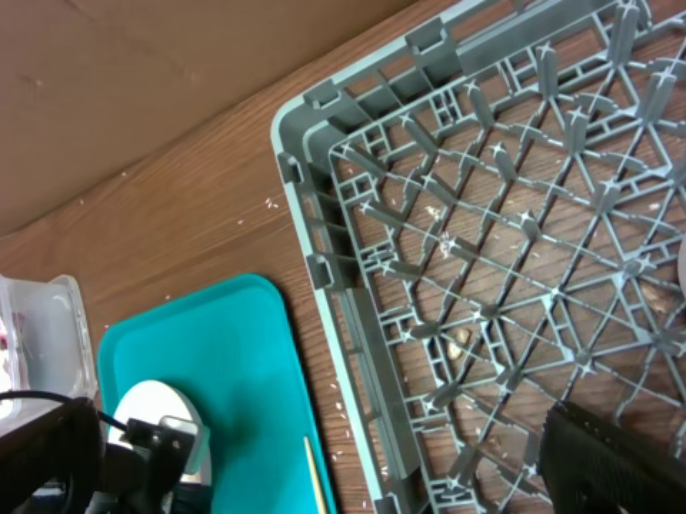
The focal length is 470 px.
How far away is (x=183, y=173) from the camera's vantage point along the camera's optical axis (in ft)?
1.94

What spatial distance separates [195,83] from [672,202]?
46.1cm

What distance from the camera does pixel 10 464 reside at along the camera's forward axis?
6.6 cm

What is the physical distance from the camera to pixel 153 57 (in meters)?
0.45

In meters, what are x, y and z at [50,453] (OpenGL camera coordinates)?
(-0.049, -0.033, -0.076)

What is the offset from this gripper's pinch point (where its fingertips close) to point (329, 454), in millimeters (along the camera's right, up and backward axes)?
(-9, -163, -367)

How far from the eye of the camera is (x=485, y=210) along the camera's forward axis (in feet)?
1.36

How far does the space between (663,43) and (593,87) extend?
5.4 centimetres

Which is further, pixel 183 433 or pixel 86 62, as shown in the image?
pixel 86 62

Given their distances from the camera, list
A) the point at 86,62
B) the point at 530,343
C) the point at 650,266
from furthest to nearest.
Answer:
the point at 86,62 > the point at 530,343 > the point at 650,266

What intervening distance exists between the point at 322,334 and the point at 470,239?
17.7 centimetres

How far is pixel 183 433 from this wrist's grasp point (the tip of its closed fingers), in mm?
334

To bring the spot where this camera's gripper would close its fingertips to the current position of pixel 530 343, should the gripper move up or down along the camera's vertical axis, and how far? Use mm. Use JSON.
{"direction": "down", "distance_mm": 37}

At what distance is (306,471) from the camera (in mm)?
469

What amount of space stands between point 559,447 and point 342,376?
276 millimetres

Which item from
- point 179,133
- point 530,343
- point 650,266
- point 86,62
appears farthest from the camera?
point 179,133

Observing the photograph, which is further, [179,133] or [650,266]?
[179,133]

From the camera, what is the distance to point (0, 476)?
2.53 inches

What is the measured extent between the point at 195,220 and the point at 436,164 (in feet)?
1.01

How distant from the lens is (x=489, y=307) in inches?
15.71

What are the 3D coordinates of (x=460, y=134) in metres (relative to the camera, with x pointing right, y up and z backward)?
(0.108, 0.113, -0.432)

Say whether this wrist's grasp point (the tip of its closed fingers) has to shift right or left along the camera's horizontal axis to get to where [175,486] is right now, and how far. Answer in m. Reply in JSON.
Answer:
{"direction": "left", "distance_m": 0.131}

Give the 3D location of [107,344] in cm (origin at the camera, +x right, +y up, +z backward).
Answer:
(-31.5, -11.8, -60.3)

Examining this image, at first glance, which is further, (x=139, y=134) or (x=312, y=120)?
(x=139, y=134)

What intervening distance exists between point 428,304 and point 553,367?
114mm

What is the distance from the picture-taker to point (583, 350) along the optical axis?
37.2 centimetres

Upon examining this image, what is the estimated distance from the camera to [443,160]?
439 millimetres
